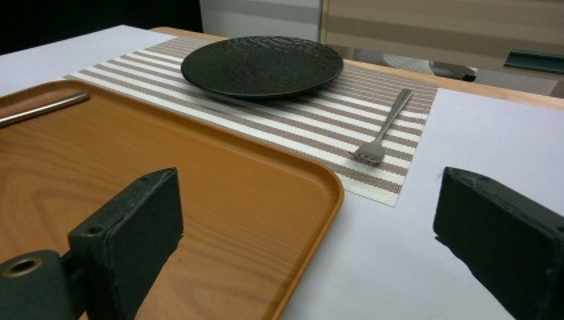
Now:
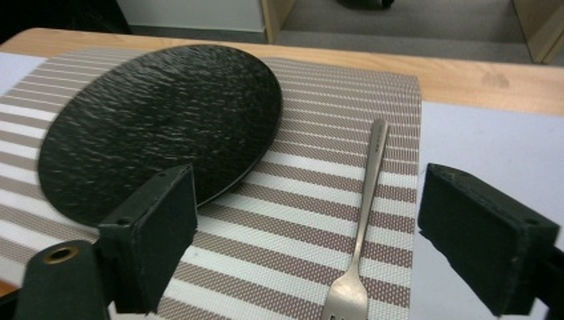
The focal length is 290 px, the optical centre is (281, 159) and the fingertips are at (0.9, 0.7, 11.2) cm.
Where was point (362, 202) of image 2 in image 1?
[387, 117]
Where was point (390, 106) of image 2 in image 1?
[415, 86]
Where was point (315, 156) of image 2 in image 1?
[357, 98]
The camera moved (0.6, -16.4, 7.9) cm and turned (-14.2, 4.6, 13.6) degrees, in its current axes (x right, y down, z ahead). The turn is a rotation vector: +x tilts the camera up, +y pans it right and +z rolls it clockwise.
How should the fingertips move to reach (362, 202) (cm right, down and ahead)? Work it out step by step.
Match in image 1: (387, 117)
Lens distortion: small
With the camera's turn undone = (387, 117) rotated by (14.2, -4.6, -13.6) degrees = (347, 19)
Shift in y = 19 - 202 = -183 px
Pixels from centre = 19 - 159 = -140 px
Depth = (focal length * move down - pixels from centre * move ahead) / shift = (290 * (-16.4) - (-140) * 7.9) / (-183) = (-4756 - (-1106)) / (-183) = -3650 / (-183) = 19.9 cm
Right of the camera = (x - centre x) * depth / focal length = (362 - 281) * 19.9 / 290 = 5.6 cm
Down from the camera = (y - centre y) * depth / focal length = (202 - 159) * 19.9 / 290 = 3.0 cm
Offset = (right, down, depth) - fingertips = (5.6, 3.0, 19.9) - (0.9, 0.7, 11.2) = (4.7, 2.3, 8.7) cm
Between the fingers? no
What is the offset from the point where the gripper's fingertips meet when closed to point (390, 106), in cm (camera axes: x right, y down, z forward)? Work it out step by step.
Match in image 1: (415, 86)
Lens distortion: small
With the camera's turn undone = (415, 86) rotated by (14.2, -4.6, -13.6) degrees = (370, -23)
Shift in y = -23 - 106 = -129 px
Pixels from centre = -23 - 159 = -182 px
Depth = (focal length * move down - pixels from centre * move ahead) / shift = (290 * (-16.4) - (-182) * 7.9) / (-129) = (-4756 - (-1437.8)) / (-129) = -3318.2 / (-129) = 25.7 cm
Right of the camera = (x - centre x) * depth / focal length = (390 - 281) * 25.7 / 290 = 9.7 cm
Down from the camera = (y - centre y) * depth / focal length = (106 - 159) * 25.7 / 290 = -4.7 cm
Offset = (right, down, depth) - fingertips = (9.7, -4.7, 25.7) - (0.9, 0.7, 11.2) = (8.8, -5.4, 14.5) cm
Between the fingers? no
